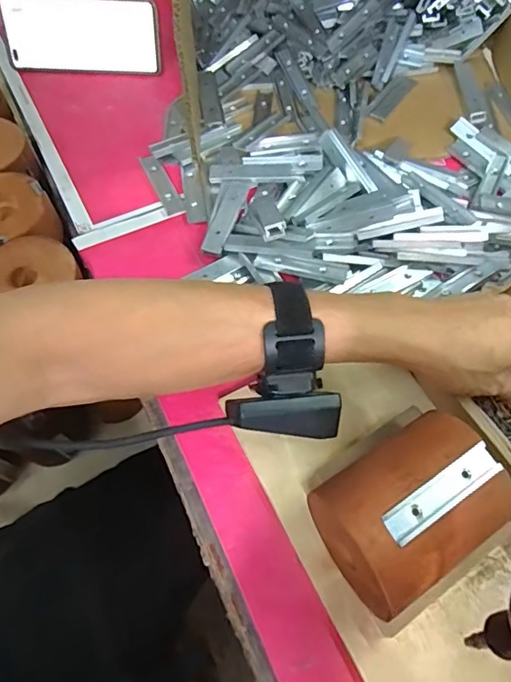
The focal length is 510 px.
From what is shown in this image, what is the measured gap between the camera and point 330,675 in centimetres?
33.3

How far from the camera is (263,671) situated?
0.34 metres

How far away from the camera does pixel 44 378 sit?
270 mm

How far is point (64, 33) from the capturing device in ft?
1.76

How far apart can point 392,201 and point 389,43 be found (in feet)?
0.80

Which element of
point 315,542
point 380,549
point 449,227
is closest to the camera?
point 380,549

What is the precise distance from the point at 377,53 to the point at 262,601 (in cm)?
55.0

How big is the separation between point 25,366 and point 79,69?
450 millimetres

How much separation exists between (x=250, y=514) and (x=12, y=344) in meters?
0.20

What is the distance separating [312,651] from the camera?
13.32 inches

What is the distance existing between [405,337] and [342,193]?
8.21 inches

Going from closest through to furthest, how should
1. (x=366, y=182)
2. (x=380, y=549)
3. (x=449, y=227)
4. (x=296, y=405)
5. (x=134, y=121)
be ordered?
(x=380, y=549) < (x=296, y=405) < (x=449, y=227) < (x=366, y=182) < (x=134, y=121)

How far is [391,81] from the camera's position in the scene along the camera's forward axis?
0.55m

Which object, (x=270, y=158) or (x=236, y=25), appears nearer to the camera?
(x=270, y=158)

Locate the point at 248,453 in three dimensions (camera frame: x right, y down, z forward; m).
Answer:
(-0.003, 0.078, 0.383)

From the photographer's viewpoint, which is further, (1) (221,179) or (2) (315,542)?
(1) (221,179)

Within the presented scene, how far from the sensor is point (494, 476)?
304mm

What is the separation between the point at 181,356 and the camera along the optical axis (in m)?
0.28

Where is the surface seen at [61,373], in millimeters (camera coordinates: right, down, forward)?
(-99, 14, 273)

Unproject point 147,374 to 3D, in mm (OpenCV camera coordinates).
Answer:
(-57, 16, 287)

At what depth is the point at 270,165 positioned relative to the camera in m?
0.48

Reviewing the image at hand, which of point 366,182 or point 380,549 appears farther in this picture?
point 366,182

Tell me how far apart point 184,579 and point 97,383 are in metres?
0.34
